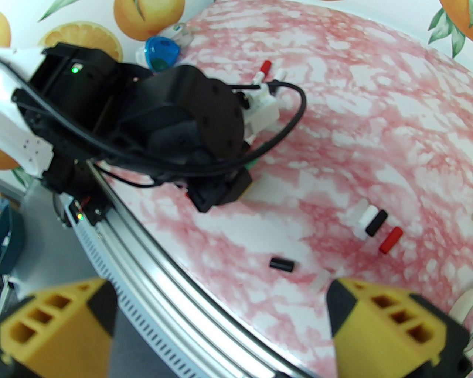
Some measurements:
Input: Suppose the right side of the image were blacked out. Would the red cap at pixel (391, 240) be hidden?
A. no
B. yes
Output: B
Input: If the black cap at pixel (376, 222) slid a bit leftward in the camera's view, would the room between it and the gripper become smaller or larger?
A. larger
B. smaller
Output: B
